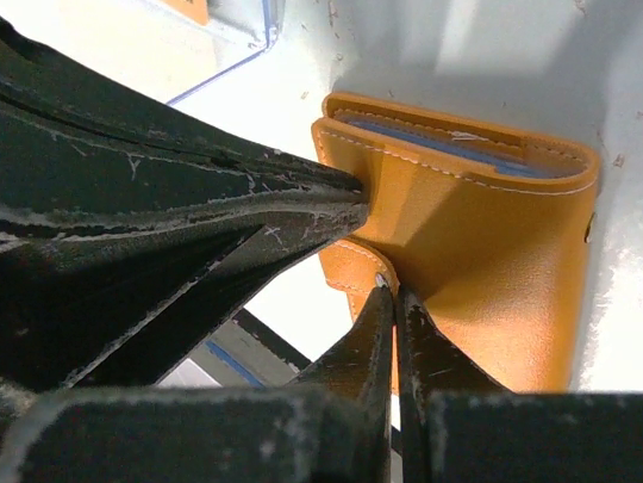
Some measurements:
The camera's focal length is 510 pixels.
Check whether the distance from the camera to pixel (322, 2) exceeds 7 cm. Answer yes or no.
=> yes
Check whether the distance from the camera to pixel (485, 50) exceeds 20 cm. Answer yes or no.
=> no
Check whether the distance from the camera to pixel (437, 373) exceeds 5 cm. Answer yes or no.
=> yes
